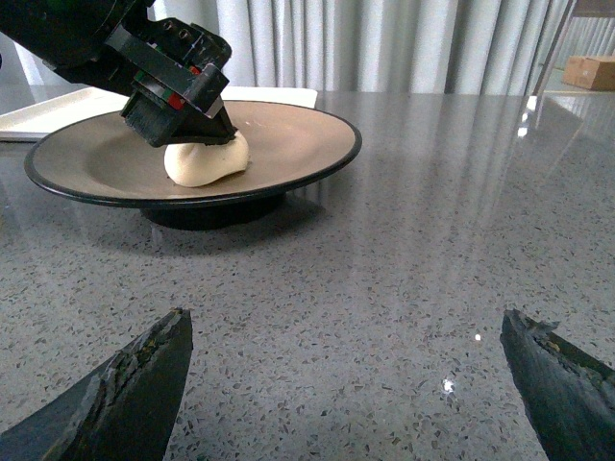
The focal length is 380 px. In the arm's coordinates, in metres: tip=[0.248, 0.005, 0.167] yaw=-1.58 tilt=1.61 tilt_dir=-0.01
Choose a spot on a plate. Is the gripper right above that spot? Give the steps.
Plate: at (94, 160)
Spot straight below the gripper: (336, 454)
Offset right in the image ≈ -0.160 m
Offset up in the image ≈ 0.183 m
Image right, in the arm's axes = (cos(yaw), sin(yaw)) = (cos(-1.58), sin(-1.58)) = (-0.009, -1.000)
Image up, in the arm's axes = (-sin(yaw), cos(yaw)) = (1.000, -0.009)
Move = offset right * image right + offset up * image up = -0.160 * (-0.009, -1.000) + 0.183 * (1.000, -0.009) = (0.184, 0.158) m
New position = tip + move = (0.248, 0.005) + (0.184, 0.158) = (0.432, 0.163) m
Distance to move = sqrt(0.184^2 + 0.158^2) = 0.243 m
Lined up (within 0.02 m)? 0.243 >= 0.02, so no
